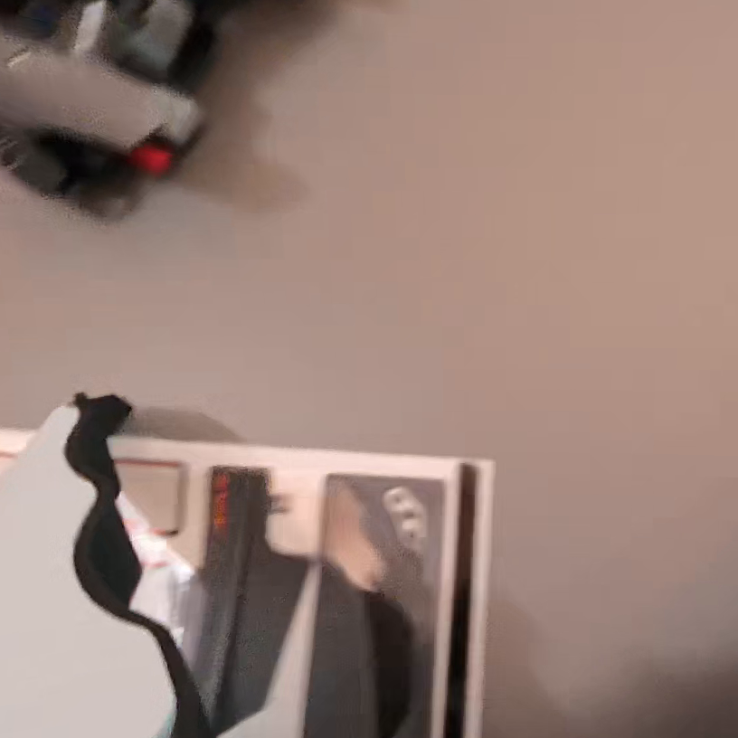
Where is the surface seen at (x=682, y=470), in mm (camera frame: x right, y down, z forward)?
(60, 20, 126)

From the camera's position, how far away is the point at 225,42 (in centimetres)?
16.6

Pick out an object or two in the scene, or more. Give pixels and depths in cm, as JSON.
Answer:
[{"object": "sticker sheet", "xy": [377, 606], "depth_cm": 13.2}]

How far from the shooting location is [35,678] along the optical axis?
0.255ft

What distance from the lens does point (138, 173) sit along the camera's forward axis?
6.40 inches

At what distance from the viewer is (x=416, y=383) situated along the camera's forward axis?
141 millimetres

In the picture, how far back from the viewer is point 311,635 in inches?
5.25

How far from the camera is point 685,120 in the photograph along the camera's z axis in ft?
0.466

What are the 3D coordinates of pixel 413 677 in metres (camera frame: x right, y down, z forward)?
(0.009, 0.057, 0.128)

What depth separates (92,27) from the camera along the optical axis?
5.22 inches

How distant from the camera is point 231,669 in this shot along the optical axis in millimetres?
135
